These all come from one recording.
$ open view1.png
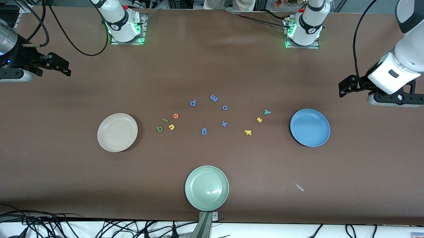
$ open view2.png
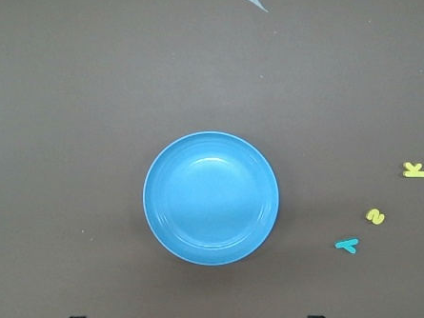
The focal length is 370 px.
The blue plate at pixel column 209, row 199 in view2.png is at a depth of 554 mm.
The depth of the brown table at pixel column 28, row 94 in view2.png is 566 mm.
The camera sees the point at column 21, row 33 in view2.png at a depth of 561 mm.
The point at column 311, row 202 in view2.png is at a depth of 553 mm.
